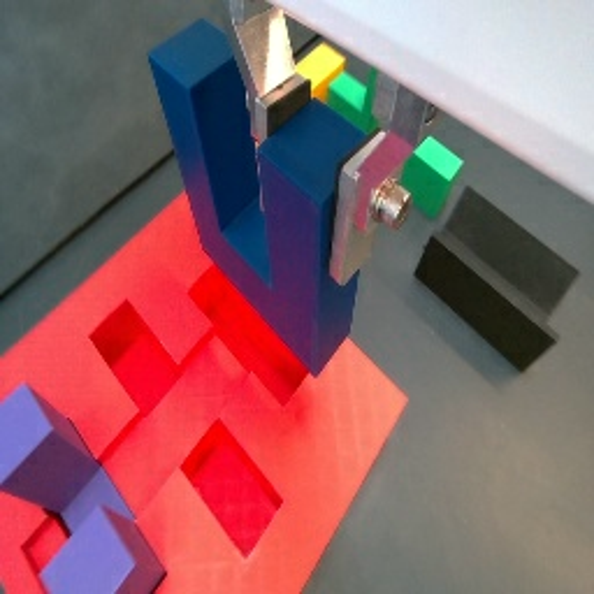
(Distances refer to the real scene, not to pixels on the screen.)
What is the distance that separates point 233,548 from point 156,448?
74mm

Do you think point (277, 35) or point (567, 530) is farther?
point (567, 530)

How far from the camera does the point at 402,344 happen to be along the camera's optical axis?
1.107ft

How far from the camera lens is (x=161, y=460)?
0.244 m

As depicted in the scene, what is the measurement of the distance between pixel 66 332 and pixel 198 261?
10.4 cm

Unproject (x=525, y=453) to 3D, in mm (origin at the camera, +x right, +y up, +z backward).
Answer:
(198, -97, -302)

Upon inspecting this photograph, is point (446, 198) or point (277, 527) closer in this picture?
point (277, 527)

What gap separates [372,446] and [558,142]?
0.208 m

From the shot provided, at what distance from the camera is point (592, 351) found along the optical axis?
344 millimetres

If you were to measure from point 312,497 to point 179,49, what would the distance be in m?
0.202

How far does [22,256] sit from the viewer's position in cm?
33.7

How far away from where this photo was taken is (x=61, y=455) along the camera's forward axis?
20.1 centimetres

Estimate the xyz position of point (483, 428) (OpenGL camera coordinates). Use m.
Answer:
(0.166, -0.083, -0.309)

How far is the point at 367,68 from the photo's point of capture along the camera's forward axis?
0.506 metres

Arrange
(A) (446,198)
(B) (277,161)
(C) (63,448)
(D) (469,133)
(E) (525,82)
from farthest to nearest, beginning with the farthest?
(D) (469,133)
(A) (446,198)
(C) (63,448)
(B) (277,161)
(E) (525,82)

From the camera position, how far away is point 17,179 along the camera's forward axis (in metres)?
0.330

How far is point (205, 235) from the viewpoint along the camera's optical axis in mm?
231

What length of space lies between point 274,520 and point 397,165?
7.08 inches

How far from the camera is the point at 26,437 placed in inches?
7.22

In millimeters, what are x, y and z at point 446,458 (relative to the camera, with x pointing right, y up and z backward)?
(129, -98, -298)

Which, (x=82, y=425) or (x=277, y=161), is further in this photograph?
(x=82, y=425)

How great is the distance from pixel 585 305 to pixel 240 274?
36.2cm

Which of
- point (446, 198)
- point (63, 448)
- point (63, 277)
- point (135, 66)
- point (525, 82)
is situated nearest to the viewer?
point (525, 82)
